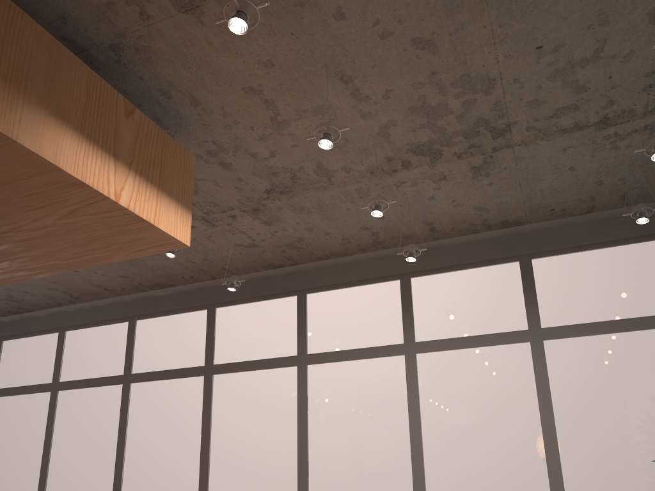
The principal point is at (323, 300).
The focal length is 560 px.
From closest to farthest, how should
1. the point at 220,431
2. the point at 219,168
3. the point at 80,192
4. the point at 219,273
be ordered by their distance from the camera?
the point at 80,192
the point at 219,168
the point at 220,431
the point at 219,273

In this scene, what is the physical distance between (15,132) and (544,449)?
154 inches

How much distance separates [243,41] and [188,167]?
0.81 meters

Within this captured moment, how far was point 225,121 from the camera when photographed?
11.0 feet

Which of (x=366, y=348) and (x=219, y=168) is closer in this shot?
(x=219, y=168)

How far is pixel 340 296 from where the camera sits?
5.25m

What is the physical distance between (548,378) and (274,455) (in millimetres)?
2421

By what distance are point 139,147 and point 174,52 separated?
0.50 m

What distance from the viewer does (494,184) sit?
4105 mm

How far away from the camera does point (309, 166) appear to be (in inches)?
151

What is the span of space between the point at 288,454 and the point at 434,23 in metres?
3.65

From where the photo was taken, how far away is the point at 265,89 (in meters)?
3.08

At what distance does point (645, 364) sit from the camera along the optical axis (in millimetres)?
4114

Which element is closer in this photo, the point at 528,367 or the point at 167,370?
the point at 528,367

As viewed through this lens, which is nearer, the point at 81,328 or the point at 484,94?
the point at 484,94

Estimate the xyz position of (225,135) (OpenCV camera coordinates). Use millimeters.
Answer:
(-603, -1015, 3481)

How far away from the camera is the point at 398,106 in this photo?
3238 mm

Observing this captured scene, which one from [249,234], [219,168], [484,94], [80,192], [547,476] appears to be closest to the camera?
[80,192]

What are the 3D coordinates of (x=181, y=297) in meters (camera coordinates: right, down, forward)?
(-1.49, -0.03, 5.93)

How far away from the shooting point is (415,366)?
4.78m

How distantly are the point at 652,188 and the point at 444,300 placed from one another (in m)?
1.75

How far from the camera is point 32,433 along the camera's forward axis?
6.28 metres

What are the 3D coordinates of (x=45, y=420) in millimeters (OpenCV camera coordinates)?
(-3085, 1331, 6257)
